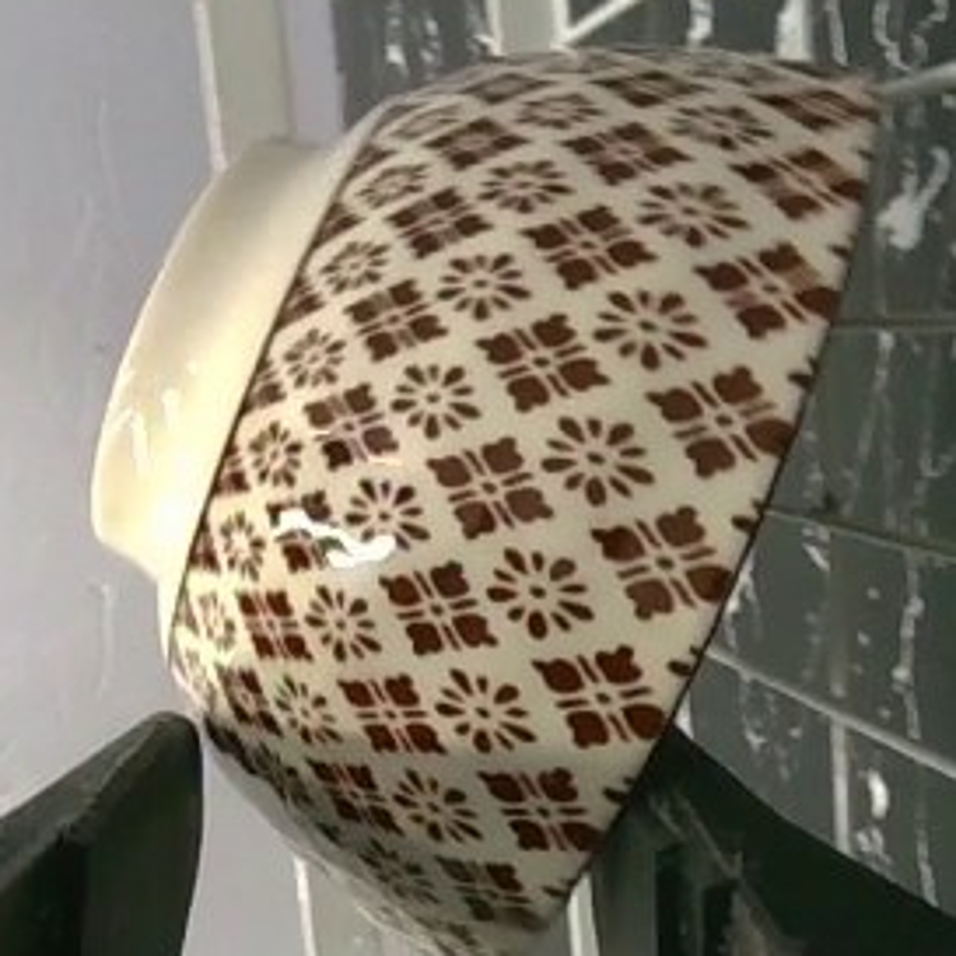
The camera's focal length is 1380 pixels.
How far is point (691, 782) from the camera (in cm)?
11.6
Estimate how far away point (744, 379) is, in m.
0.104
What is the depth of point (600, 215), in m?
0.112
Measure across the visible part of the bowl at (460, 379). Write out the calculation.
Physical size ~ 8.0 cm
Edges: (277, 822), (608, 49)
Apparent size = sqrt((608 - 277)**2 + (822 - 49)**2) = 841 px
